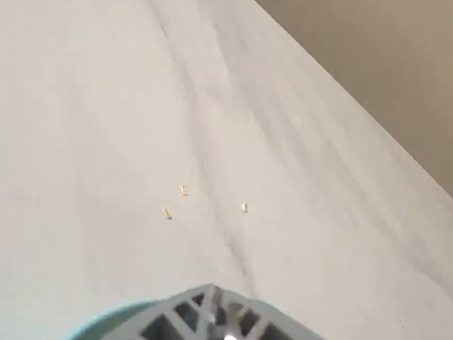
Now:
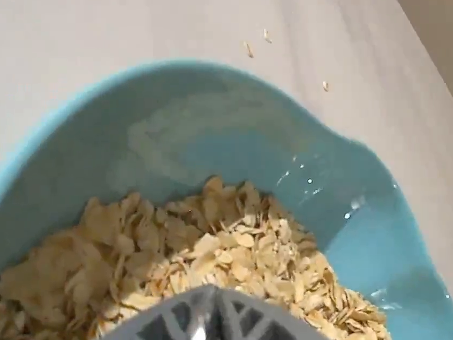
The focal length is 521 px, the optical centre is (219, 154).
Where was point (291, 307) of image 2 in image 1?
out of view
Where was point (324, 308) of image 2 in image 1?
out of view
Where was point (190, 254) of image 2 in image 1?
out of view
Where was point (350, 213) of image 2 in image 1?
out of view
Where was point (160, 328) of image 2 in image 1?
on the gripper
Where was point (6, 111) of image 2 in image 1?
out of view
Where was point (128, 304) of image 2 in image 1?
out of view
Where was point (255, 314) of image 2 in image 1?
on the gripper
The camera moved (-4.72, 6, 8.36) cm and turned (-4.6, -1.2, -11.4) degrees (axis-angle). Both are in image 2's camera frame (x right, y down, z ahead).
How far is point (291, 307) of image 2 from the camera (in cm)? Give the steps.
In image 1: out of view, so can't triangulate
Estimated depth ≈ 17.6 cm
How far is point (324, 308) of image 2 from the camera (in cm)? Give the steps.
In image 1: out of view, so can't triangulate
Estimated depth ≈ 19.7 cm
